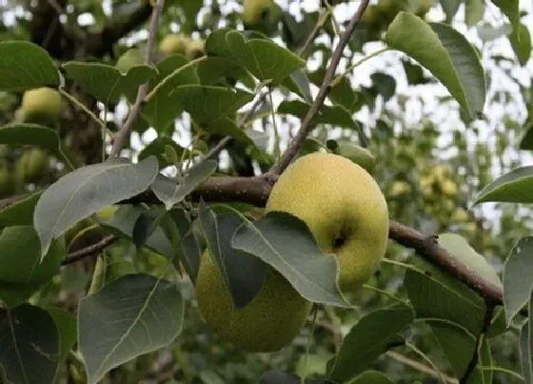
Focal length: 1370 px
| distance camera to the twig near column 89, row 250 | 95 centimetres |
| the green pear near column 337, row 212 camera distance | 82 centimetres |
| the spot at pixel column 130, row 180 distance from viewpoint | 77 centimetres |
